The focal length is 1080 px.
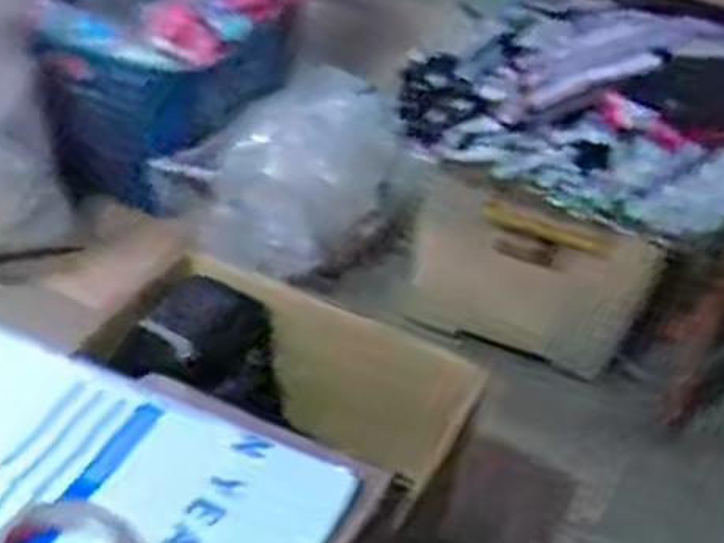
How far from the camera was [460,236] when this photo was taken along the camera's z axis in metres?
1.530

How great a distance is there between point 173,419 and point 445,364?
0.359 metres

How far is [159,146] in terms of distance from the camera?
64.36 inches

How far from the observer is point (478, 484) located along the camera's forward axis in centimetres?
139.2

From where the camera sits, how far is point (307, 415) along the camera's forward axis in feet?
3.897

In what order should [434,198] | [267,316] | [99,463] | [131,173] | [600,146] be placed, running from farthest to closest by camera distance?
1. [131,173]
2. [434,198]
3. [600,146]
4. [267,316]
5. [99,463]

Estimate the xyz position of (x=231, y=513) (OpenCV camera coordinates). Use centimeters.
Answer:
(-9.3, 17.3, 75.9)

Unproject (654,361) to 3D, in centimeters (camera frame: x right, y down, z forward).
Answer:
(45.0, 14.0, 166.8)

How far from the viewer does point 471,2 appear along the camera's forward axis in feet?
9.096

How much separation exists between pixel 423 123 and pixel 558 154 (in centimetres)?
17.6

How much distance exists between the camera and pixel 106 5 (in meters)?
2.055

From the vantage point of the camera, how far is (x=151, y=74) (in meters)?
1.597

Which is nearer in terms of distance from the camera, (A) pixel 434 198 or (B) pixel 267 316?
(B) pixel 267 316

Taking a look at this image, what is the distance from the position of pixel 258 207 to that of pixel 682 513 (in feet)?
2.469

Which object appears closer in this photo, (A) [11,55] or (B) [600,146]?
(B) [600,146]

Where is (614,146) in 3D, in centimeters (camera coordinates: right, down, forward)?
(30.5, -14.9, 132.4)

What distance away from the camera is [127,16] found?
203.3 cm

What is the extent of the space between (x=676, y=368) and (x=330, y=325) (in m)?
0.781

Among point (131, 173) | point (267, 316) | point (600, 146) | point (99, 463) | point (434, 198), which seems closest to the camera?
point (99, 463)

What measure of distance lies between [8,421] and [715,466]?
3.428 feet

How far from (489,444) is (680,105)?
1.634ft

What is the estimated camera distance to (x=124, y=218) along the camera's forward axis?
5.647 feet

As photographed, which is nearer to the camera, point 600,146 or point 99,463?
point 99,463
